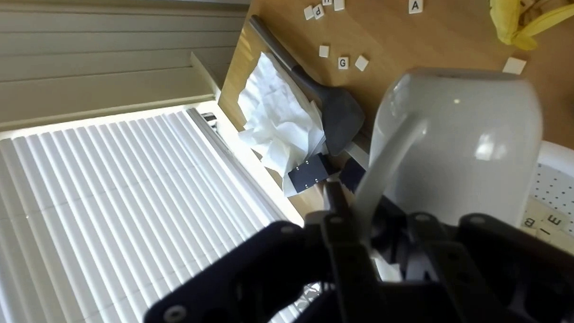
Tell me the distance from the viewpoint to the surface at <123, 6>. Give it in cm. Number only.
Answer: 107.3
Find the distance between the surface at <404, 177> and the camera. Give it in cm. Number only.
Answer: 15.9
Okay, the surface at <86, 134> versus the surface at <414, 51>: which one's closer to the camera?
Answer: surface at <414, 51>
